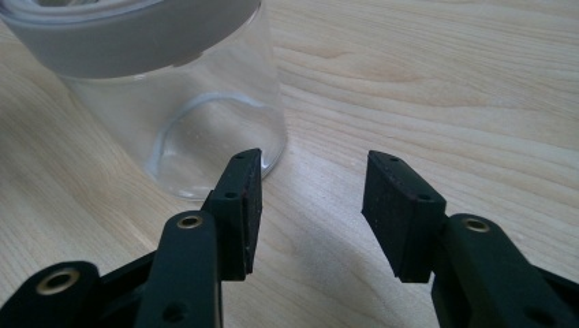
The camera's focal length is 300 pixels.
The camera is separated from the jar @ <198, 96> by 4 inches.
The camera is separated from the point at <478, 44> by 7 inches.
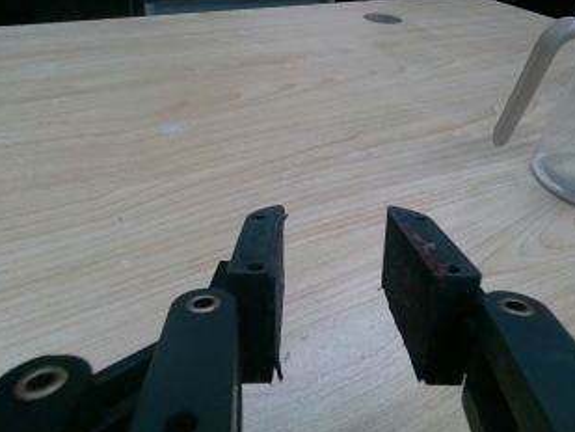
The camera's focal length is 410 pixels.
The camera is separated from the point at <146, 289> by 7 inches.
The camera is separated from the point at <304, 328> by 6 inches.
